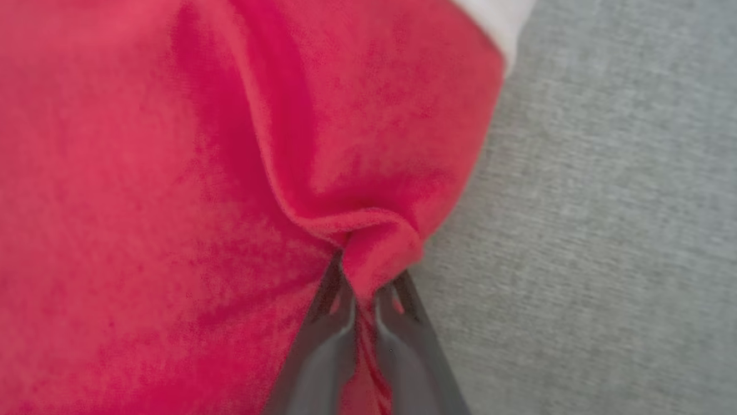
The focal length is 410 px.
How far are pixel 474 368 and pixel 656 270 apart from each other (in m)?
0.05

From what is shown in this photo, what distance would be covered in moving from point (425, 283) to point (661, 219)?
5.8cm

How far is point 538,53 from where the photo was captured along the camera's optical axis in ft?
0.32

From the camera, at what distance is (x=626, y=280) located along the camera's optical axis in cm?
9.3

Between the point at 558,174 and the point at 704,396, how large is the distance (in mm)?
66

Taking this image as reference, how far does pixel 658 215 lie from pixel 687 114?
0.081ft

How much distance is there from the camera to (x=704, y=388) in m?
0.09

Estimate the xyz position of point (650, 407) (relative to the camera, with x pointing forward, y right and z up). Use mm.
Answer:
(92, 70, -49)

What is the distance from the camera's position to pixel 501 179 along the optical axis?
0.10m

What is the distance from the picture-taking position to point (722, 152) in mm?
92

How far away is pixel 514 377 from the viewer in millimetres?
95

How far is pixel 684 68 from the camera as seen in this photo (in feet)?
0.31

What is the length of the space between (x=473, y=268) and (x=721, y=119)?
0.07 metres

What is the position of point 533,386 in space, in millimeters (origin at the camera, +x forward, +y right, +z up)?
(95, 41, -44)

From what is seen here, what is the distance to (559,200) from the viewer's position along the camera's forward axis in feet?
0.31

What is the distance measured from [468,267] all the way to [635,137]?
4.9 centimetres

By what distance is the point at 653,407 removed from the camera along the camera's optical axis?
9.2 cm

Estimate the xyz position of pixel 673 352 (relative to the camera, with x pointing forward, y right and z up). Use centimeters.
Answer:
(9.2, 7.4, -3.5)
